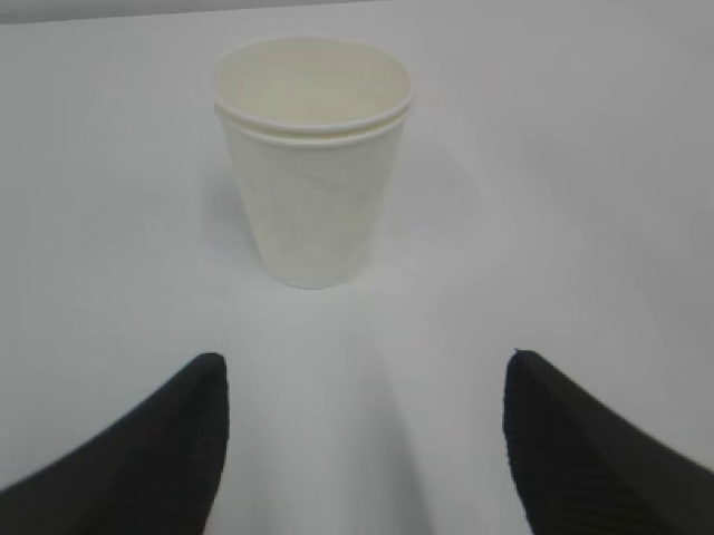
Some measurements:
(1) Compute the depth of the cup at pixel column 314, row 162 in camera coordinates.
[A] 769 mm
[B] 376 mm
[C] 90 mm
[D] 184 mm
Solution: D
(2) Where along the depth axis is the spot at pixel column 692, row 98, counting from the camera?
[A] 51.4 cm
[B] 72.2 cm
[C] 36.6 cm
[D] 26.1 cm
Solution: C
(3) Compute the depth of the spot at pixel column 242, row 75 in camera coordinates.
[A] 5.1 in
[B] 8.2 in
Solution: B
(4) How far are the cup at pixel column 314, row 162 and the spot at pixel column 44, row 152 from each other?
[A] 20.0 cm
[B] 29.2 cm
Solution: A
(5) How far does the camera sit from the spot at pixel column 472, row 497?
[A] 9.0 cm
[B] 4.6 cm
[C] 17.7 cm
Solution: C
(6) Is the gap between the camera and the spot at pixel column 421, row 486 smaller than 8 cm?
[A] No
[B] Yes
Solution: A
